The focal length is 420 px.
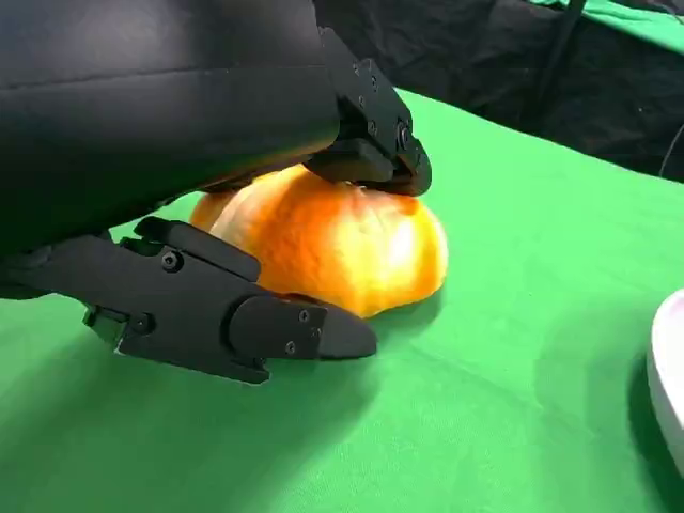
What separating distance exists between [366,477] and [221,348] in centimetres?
5.9

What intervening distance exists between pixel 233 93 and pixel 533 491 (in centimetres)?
13.1

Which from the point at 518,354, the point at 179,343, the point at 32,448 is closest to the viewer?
the point at 179,343

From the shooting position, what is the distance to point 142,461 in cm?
11.1

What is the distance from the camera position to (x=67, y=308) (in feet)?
0.49

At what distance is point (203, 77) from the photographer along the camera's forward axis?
66 millimetres

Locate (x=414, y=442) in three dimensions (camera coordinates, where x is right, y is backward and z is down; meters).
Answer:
(0.020, -0.128, 0.057)

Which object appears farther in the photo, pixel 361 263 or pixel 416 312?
pixel 416 312

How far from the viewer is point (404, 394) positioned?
0.14 m

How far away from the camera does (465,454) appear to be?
0.419 ft

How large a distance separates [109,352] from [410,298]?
0.11 meters

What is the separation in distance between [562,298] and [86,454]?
0.656 ft

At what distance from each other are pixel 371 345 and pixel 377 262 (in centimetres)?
3.2

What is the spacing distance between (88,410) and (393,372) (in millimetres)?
96

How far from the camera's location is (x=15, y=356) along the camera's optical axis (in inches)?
5.18

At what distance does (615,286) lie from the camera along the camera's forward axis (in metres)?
0.22

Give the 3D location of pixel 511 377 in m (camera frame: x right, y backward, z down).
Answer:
(0.061, -0.156, 0.045)

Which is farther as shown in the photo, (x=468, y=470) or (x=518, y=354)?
(x=518, y=354)

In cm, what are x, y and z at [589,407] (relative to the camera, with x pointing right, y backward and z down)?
(8.7, -15.0, 5.4)

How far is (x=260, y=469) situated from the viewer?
0.12m

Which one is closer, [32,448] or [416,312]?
[32,448]

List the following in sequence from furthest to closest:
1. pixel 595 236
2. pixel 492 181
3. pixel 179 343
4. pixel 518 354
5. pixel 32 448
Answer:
pixel 492 181, pixel 595 236, pixel 518 354, pixel 32 448, pixel 179 343

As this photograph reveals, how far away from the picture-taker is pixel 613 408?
151 millimetres
